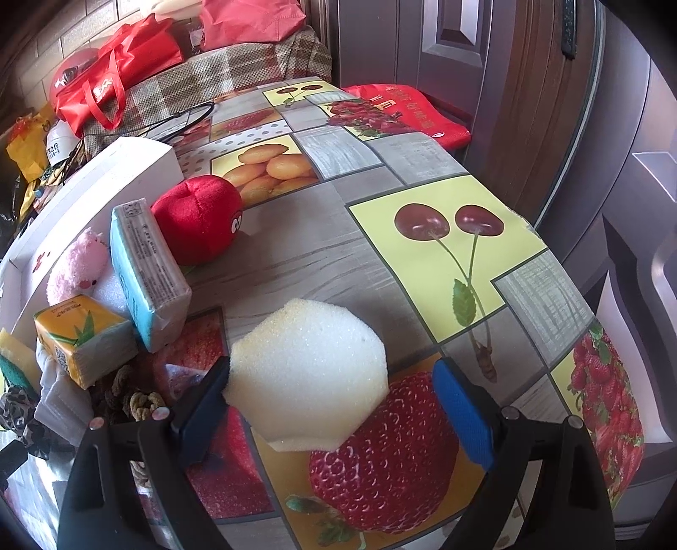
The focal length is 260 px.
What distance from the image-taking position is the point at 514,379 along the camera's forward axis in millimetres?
110

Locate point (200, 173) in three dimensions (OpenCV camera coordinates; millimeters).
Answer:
(-149, -125, 241)

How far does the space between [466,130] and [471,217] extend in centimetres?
42.8

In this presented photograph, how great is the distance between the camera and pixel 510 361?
0.12m

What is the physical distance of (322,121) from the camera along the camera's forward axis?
0.28 metres

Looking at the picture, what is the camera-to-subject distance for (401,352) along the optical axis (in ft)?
0.41

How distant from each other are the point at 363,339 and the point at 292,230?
10.2cm

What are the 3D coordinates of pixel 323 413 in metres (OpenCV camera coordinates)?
(-0.004, 0.050, 0.093)

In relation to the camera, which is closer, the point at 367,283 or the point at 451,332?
the point at 451,332

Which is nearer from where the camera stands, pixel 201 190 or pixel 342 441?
pixel 342 441

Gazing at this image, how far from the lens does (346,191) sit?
199 mm

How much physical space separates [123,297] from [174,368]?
0.06m

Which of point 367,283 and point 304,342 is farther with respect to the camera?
point 367,283

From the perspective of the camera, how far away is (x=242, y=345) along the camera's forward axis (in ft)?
0.35

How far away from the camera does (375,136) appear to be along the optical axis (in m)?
0.24

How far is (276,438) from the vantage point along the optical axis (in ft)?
0.30

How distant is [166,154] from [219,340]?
0.659ft

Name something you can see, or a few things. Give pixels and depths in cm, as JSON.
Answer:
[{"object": "red plush", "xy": [199, 218], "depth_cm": 13.1}]
